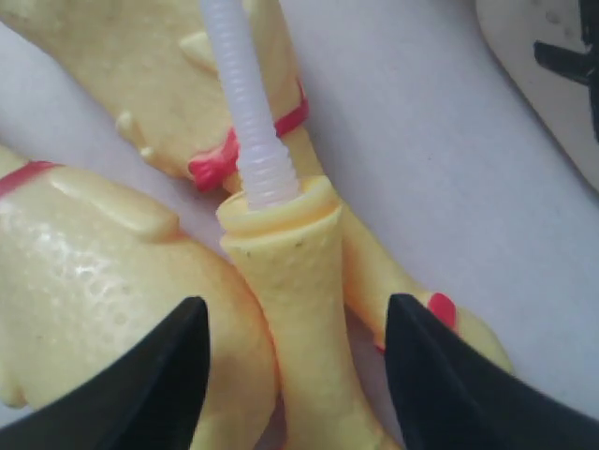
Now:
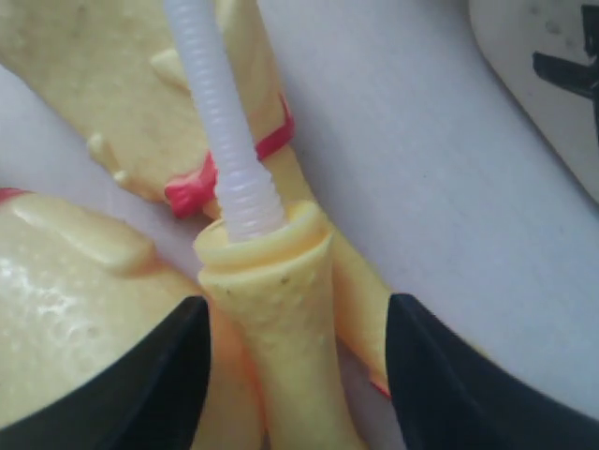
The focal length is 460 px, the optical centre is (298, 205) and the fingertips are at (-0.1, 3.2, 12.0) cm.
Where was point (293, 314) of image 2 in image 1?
[306, 275]
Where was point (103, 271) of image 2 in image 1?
[134, 237]
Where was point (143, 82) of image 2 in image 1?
[172, 63]
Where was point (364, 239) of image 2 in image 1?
[371, 217]
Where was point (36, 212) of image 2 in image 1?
[71, 183]
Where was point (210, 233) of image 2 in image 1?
[231, 203]
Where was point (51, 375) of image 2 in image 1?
[89, 327]
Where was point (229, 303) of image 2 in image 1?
[249, 265]
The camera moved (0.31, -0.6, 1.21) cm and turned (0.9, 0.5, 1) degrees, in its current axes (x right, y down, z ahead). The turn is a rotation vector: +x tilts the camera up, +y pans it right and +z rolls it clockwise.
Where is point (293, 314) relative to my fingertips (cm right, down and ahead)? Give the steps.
Match in image 1: (306, 275)
Lens distortion: small
With the camera's turn undone = (306, 275) rotated by (-0.9, -0.5, -1) degrees = (303, 282)
Shift in y = 282 - 314 = -32 px
Pixels from centre = 282 - 205 = 77 px
Depth = (focal length * move down - pixels from centre * move ahead) / shift = (460 * (-0.6) - 77 * 1.21) / (-32) = (-276 - 93.17) / (-32) = -369.17 / (-32) = 11.5 cm
Right of the camera = (x - centre x) * depth / focal length = (293 - 298) * 11.5 / 460 = -0.1 cm
Down from the camera = (y - centre y) * depth / focal length = (314 - 205) * 11.5 / 460 = 2.7 cm
From the fingertips = (right, down, depth) - fingertips = (-0.1, 2.7, 11.5) - (-0.1, 3.2, 12.0) = (0.0, -0.5, -0.5) cm
Between the fingers? yes
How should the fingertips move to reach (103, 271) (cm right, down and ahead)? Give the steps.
Match in image 1: (134, 237)
Lens distortion: small
With the camera's turn undone = (134, 237) rotated by (-0.9, -0.5, -1) degrees = (130, 247)
Shift in x = 130 - 103 = 27 px
Pixels from centre = 130 - 298 = -168 px
Depth = (focal length * move right - pixels from centre * move ahead) / shift = (460 * 0.31 - (-168) * 1.21) / 27 = (142.6 - (-203.28)) / 27 = 345.88 / 27 = 12.8 cm
Right of the camera = (x - centre x) * depth / focal length = (103 - 298) * 12.8 / 460 = -5.4 cm
Down from the camera = (y - centre y) * depth / focal length = (271 - 205) * 12.8 / 460 = 1.8 cm
From the fingertips = (right, down, depth) - fingertips = (-5.4, 1.8, 12.8) - (-0.1, 3.2, 12.0) = (-5.3, -1.4, 0.8) cm
Between the fingers? no
